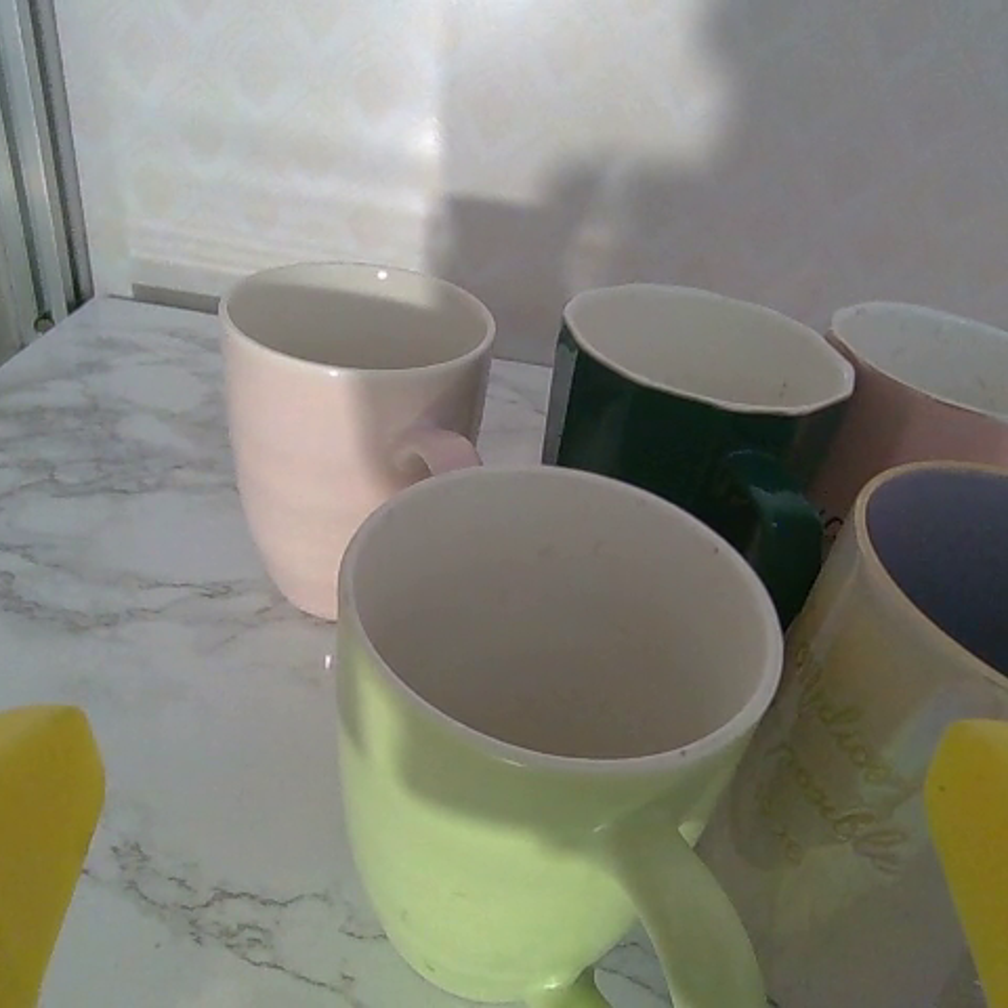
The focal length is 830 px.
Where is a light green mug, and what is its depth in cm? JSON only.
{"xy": [557, 660], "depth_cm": 20.2}
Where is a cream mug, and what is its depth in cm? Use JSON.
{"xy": [981, 593], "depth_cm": 19.5}
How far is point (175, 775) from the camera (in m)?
0.225
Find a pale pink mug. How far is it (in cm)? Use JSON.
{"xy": [313, 452], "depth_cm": 22.8}
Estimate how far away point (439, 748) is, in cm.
12.5
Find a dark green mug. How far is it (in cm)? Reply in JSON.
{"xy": [649, 414], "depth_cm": 21.1}
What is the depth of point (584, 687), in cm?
20.4
